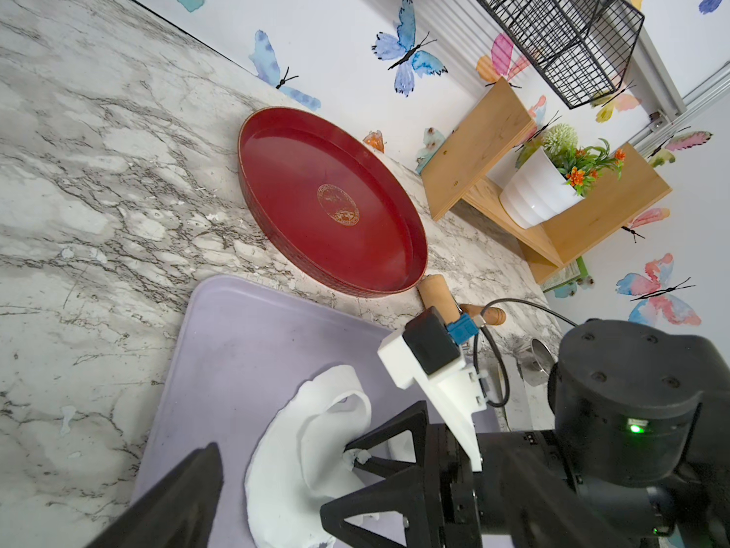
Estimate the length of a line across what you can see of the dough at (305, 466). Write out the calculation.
Physical span ≈ 8.4 cm
Edges: (250, 460), (352, 471)
Span in the image = √((352 − 250)² + (471 − 460)²) = 103 px
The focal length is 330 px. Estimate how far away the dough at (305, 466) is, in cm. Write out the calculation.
Depth = focal length × physical span / span in the image = 330 × 8.4 / 103 = 26.9 cm
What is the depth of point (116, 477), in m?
0.194
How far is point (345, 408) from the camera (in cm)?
30.8
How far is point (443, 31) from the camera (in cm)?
54.8
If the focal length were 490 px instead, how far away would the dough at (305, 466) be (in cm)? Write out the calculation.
Depth = focal length × physical span / span in the image = 490 × 8.4 / 103 = 40.0 cm
